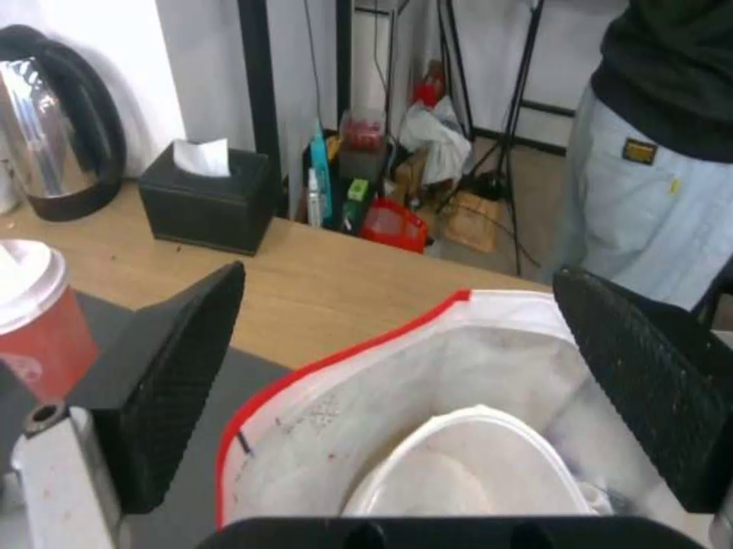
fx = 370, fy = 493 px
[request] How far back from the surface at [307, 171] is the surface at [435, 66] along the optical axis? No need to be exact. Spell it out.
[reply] one thousand five hundred fifty-two millimetres
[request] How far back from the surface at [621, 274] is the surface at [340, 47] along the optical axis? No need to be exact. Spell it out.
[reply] four hundred eleven millimetres
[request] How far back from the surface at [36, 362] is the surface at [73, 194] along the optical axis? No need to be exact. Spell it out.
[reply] three hundred thirty-eight millimetres
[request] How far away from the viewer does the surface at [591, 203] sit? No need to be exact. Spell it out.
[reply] eight hundred eight millimetres
